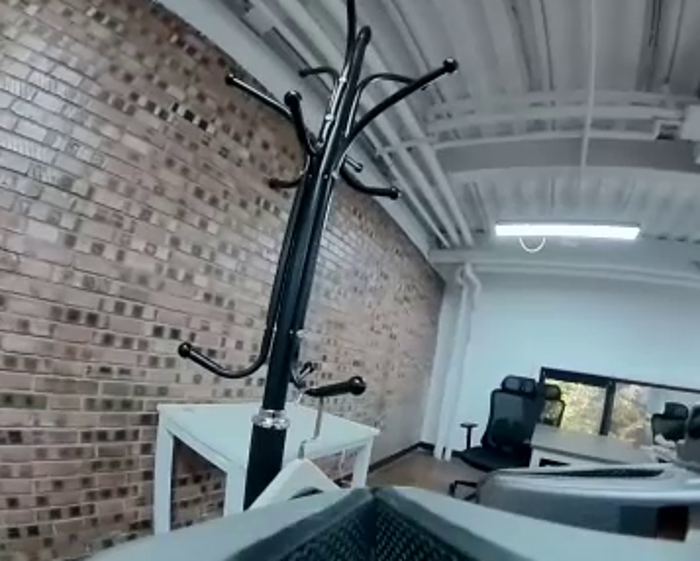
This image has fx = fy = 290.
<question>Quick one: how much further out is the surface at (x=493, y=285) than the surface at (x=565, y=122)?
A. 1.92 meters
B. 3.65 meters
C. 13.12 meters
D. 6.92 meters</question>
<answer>A</answer>
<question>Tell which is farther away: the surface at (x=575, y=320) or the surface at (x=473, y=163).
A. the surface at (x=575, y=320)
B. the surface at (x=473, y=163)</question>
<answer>A</answer>
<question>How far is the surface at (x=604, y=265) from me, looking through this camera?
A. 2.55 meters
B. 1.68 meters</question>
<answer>A</answer>
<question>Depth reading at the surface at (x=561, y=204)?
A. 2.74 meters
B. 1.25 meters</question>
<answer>A</answer>
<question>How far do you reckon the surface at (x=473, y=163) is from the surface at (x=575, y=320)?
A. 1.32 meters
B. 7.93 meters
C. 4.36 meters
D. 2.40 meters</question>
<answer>D</answer>
